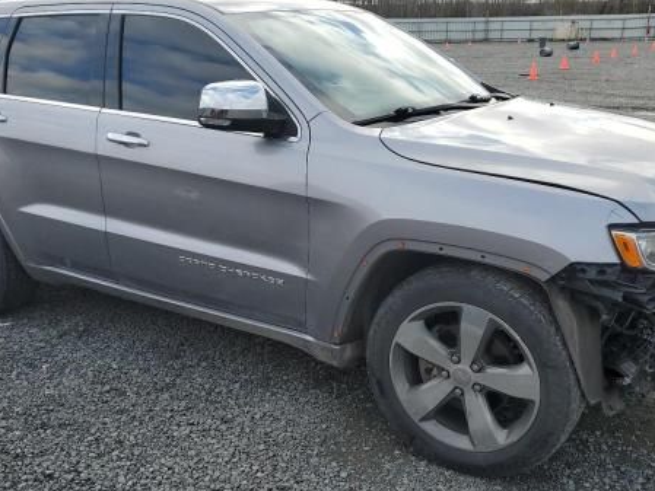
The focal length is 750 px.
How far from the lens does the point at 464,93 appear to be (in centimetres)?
387

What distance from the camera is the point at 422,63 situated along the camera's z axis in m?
4.00

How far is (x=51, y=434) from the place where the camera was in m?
3.32

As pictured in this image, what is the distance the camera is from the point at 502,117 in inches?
135

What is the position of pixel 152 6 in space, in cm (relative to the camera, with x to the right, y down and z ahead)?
(-84, -115, 366)

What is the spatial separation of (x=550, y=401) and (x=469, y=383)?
31cm

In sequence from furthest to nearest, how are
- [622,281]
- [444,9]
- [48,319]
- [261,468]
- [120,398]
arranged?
[444,9] > [48,319] > [120,398] > [261,468] > [622,281]

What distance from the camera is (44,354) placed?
13.6 ft

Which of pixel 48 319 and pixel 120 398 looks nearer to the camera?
pixel 120 398

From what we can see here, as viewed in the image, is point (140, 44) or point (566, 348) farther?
point (140, 44)

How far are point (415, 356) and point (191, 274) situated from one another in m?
1.14

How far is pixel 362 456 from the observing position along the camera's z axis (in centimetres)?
315

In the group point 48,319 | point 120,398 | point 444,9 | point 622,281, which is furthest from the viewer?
point 444,9

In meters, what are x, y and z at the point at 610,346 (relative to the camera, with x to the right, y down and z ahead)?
(1.04, 0.37, 2.77)

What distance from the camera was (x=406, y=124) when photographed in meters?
3.20

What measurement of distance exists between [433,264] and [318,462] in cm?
96

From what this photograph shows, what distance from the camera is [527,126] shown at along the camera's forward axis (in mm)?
3259

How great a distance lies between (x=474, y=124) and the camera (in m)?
3.24

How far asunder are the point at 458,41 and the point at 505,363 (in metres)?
58.7

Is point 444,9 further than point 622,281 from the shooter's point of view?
Yes

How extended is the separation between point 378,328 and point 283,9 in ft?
5.66

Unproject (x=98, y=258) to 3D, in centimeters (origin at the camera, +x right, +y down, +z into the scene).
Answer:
(-118, 7, 389)

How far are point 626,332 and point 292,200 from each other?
1.38 metres
